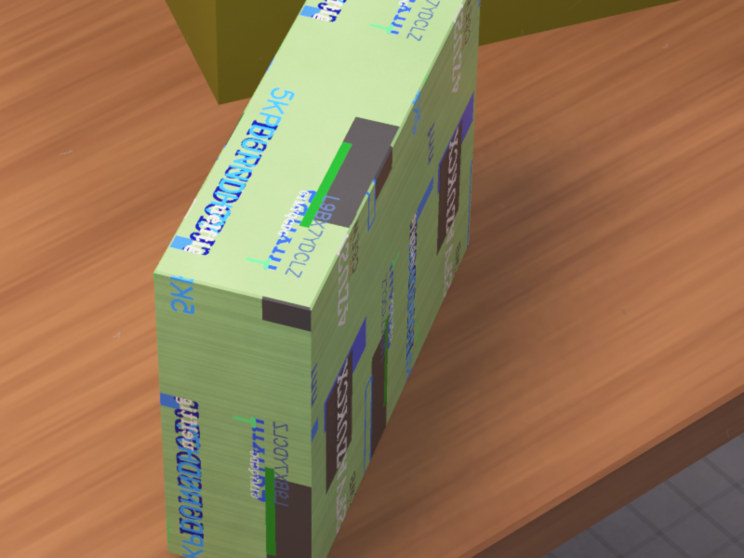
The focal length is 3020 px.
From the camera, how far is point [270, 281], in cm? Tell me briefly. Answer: Looking through the camera, point [270, 281] is about 104.2 centimetres away.
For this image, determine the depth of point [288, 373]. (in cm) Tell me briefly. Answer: Point [288, 373] lies at roughly 105.7 centimetres from the camera.
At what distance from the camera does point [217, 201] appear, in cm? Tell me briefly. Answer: The camera is separated from point [217, 201] by 107.1 centimetres.
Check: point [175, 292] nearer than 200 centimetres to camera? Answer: yes
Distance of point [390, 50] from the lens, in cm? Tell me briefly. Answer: The distance from the camera to point [390, 50] is 113.3 centimetres.
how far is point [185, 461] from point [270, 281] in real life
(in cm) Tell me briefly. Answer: From point [270, 281] to point [185, 461] it is 9.9 centimetres.
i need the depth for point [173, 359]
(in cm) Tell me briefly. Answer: In this image, the depth of point [173, 359] is roughly 107.2 centimetres.
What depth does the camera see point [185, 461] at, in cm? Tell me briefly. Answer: From where the picture was taken, point [185, 461] is about 110.7 centimetres away.
